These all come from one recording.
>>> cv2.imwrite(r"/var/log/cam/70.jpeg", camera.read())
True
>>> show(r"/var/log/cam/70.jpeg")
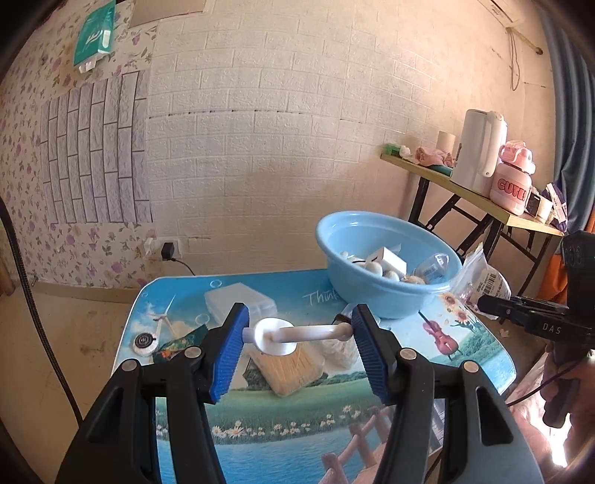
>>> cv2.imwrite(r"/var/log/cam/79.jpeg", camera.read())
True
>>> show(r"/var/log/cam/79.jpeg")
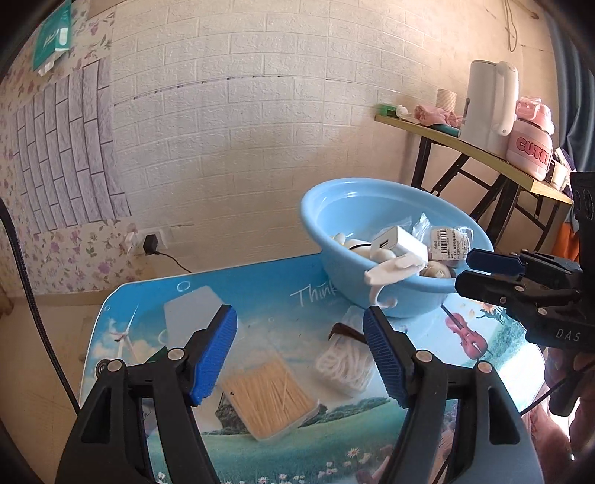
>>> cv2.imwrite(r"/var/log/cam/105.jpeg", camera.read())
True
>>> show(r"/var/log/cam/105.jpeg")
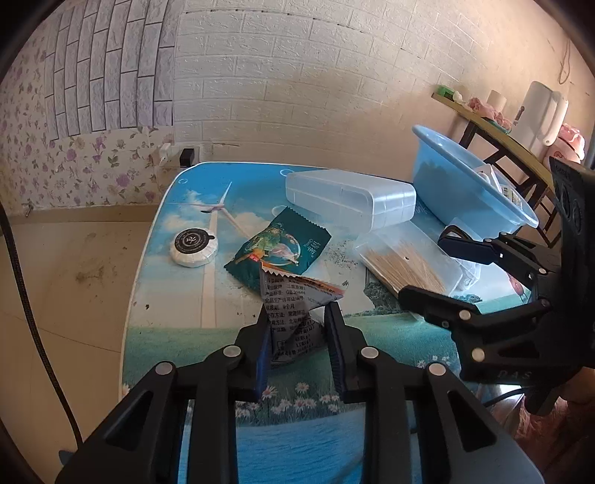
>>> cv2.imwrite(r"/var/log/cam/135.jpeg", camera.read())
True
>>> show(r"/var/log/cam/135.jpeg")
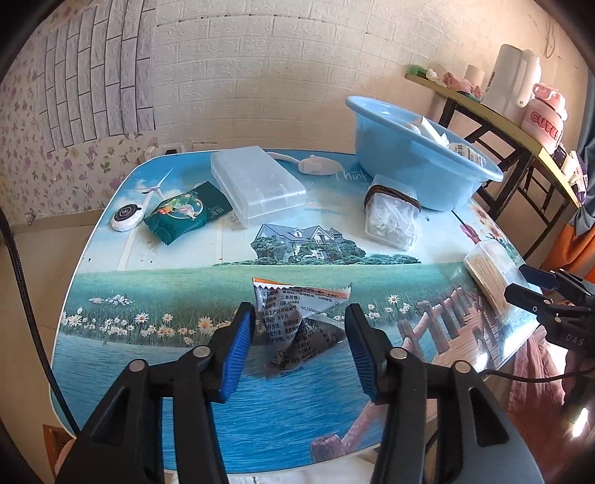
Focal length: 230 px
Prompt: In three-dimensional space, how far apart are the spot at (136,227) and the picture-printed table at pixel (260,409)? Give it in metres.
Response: The distance is about 0.188 m.

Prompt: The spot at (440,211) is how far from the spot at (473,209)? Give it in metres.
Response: Estimated: 0.120 m.

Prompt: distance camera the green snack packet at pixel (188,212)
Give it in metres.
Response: 0.181 m.

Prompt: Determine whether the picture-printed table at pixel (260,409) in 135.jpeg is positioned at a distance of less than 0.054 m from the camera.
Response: no

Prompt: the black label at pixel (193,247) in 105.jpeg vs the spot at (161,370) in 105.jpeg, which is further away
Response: My answer is the black label at pixel (193,247) in 105.jpeg.

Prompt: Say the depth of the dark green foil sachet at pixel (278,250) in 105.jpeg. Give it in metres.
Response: The dark green foil sachet at pixel (278,250) in 105.jpeg sits about 0.164 m away.

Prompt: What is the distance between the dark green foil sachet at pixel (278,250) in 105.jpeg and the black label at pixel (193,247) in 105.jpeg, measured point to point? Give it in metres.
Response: approx 0.064 m

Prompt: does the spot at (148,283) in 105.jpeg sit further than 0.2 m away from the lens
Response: no

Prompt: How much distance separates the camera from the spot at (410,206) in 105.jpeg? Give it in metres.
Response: Approximately 0.161 m.

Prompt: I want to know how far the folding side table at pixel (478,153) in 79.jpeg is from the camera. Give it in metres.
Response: The camera is 0.333 m from the folding side table at pixel (478,153) in 79.jpeg.

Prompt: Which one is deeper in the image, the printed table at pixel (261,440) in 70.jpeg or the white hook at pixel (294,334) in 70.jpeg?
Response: That's the printed table.

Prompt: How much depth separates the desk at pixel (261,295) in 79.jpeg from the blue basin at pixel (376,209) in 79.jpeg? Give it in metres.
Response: Around 0.088 m, I think.

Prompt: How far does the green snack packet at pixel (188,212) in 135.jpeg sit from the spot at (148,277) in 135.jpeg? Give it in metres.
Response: Roughly 0.067 m in a straight line.

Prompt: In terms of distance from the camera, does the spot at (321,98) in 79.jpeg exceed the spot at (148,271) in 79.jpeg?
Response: no

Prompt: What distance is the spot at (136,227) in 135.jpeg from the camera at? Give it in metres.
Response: Close to 0.176 m.

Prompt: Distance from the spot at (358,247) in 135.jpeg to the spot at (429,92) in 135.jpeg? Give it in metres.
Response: It's about 0.894 m.

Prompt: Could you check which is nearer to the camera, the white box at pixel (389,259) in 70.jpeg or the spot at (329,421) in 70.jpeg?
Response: Going with the spot at (329,421) in 70.jpeg.

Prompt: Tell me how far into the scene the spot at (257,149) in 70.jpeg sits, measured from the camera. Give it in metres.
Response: About 0.717 m from the camera.

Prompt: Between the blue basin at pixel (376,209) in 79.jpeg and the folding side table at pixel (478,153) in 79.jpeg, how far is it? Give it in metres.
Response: Around 0.280 m.

